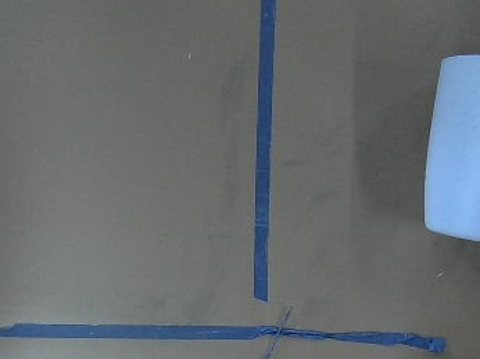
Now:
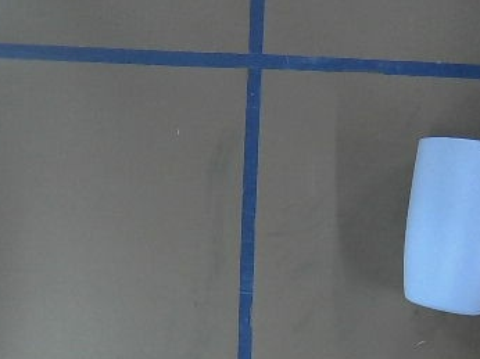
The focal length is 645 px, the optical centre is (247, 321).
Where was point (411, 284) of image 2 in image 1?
[432, 213]
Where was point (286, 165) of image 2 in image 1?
[302, 90]
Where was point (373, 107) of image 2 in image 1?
[393, 27]
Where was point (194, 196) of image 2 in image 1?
[207, 123]
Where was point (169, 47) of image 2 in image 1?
out of view
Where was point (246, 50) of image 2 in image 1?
out of view
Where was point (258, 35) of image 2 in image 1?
out of view
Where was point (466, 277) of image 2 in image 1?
out of view
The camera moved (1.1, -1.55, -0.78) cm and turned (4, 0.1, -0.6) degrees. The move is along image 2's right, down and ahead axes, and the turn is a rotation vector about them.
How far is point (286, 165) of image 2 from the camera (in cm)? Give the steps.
In image 1: (302, 90)
Lens distortion: small
Corrected for the turn = (302, 90) rotated by (-4, -0.1, 0.6) degrees = (302, 140)
Shift in y = 140 − 165 = -25 px
Pixels from centre = 140 − 321 = -181 px
Depth = (focal length × move down − pixels from centre × move ahead) / shift = (645 × (-1.55) − (-181) × (-0.78)) / (-25) = (-999.75 − 141.18) / (-25) = -1140.93 / (-25) = 45.6 cm
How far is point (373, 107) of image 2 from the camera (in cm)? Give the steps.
In image 1: (393, 27)
Lens distortion: small
Corrected for the turn = (393, 27) rotated by (-4, -0.1, 0.6) degrees = (390, 81)
Shift in y = 81 − 107 = -26 px
Pixels from centre = 81 − 321 = -240 px
Depth = (focal length × move down − pixels from centre × move ahead) / shift = (645 × (-1.55) − (-240) × (-0.78)) / (-26) = (-999.75 − 187.2) / (-26) = -1186.95 / (-26) = 45.7 cm
